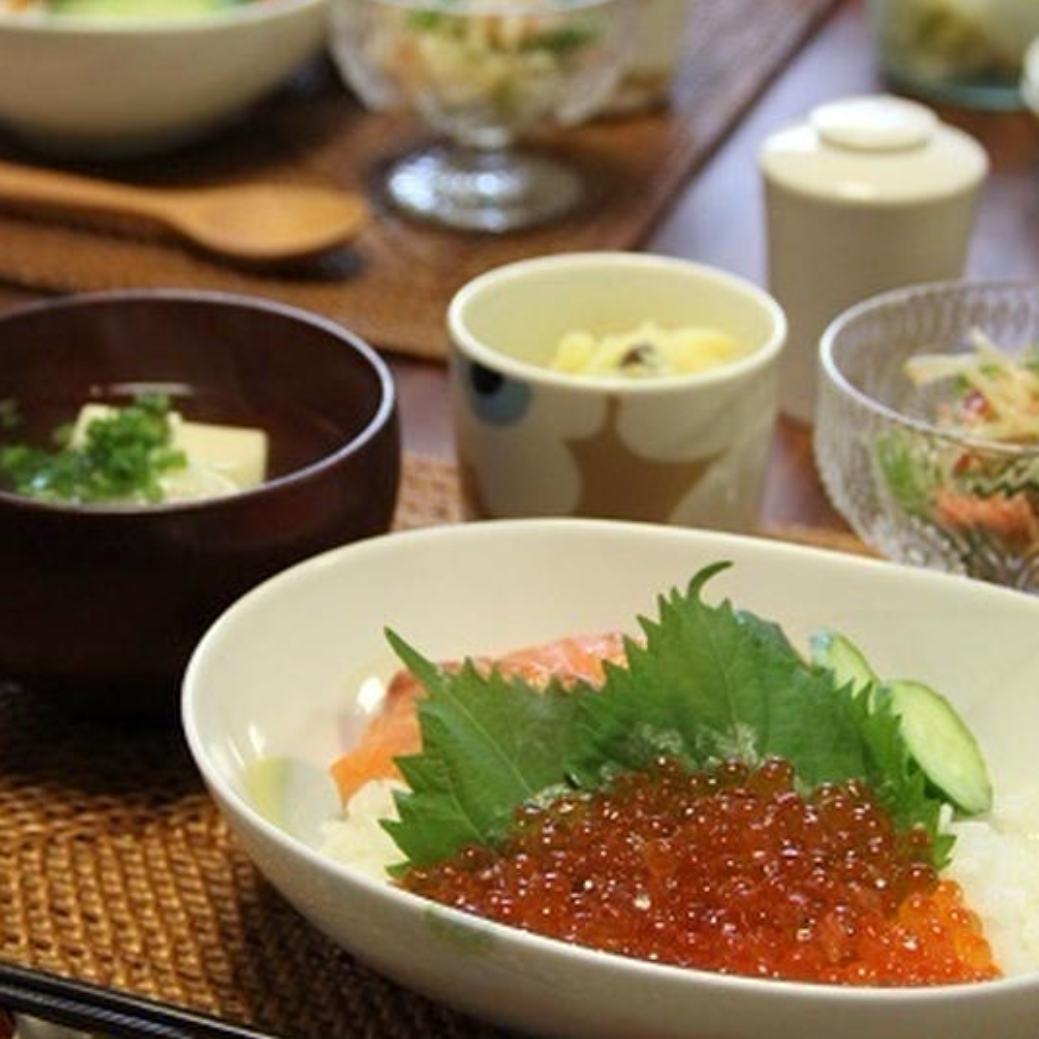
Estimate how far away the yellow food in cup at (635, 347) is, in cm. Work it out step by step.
Edge pixels: (554, 352), (743, 352)
Real span ≈ 5.5 cm
Span in the image = 743 - 554 = 189 px
Focal length ≈ 3590 px
Depth = focal length × real span / span in the image = 3590 × 5.5 / 189 = 104.5 cm
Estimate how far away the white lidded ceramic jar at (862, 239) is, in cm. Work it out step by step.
Edge pixels: (813, 108), (811, 420)
Real span ≈ 9.9 cm
Span in the image = √((813 - 811)² + (420 - 108)²) = 312 px
Depth = focal length × real span / span in the image = 3590 × 9.9 / 312 = 113.9 cm
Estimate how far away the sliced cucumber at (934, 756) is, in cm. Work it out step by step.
Edge pixels: (896, 680), (987, 814)
Real span ≈ 4.1 cm
Span in the image = √((987 - 896)² + (814 - 680)²) = 162 px
Depth = focal length × real span / span in the image = 3590 × 4.1 / 162 = 90.9 cm
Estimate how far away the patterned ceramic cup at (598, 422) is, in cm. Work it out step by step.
Edge pixels: (451, 392), (780, 392)
Real span ≈ 9.3 cm
Span in the image = 780 - 451 = 329 px
Depth = focal length × real span / span in the image = 3590 × 9.3 / 329 = 101.5 cm
